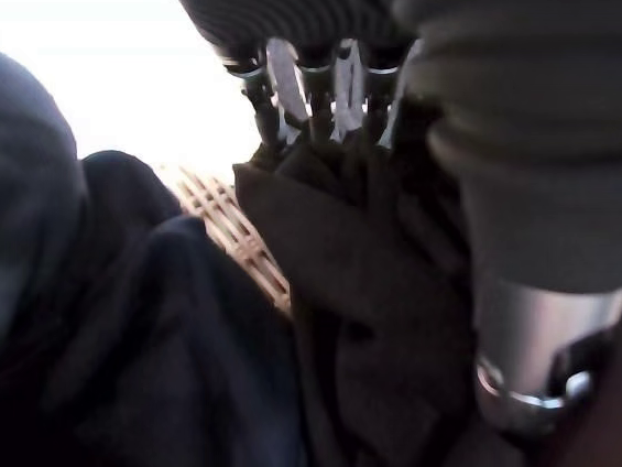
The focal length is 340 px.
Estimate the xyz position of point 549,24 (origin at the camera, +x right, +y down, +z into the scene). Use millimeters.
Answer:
(30, -27, 43)

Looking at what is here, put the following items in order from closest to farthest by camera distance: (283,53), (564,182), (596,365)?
(564,182) → (596,365) → (283,53)

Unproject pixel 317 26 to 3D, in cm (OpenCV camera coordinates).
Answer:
(0.2, -4.7, 8.1)

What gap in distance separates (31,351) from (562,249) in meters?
0.15

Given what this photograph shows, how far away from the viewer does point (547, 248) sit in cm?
6.1

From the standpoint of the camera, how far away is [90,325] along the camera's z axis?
0.12m

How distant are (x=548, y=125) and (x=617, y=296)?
0.04 metres

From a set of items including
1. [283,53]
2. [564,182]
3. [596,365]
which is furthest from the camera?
[283,53]

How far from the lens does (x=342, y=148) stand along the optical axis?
5.94 inches

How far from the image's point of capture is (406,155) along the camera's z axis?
142 mm

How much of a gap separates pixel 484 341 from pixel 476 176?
44 mm

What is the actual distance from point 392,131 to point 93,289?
5.07 inches

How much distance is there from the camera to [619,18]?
0.04m

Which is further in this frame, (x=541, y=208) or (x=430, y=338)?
(x=430, y=338)

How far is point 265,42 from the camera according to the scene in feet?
0.34

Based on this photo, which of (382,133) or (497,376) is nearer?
(497,376)

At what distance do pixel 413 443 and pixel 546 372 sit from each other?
0.04m

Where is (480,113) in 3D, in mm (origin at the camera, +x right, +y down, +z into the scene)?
(28, -20, 57)

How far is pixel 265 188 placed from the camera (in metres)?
0.14

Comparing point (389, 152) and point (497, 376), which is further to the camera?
point (389, 152)

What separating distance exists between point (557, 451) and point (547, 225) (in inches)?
2.53

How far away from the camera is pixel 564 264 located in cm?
6.1

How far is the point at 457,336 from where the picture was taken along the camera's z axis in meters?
0.11
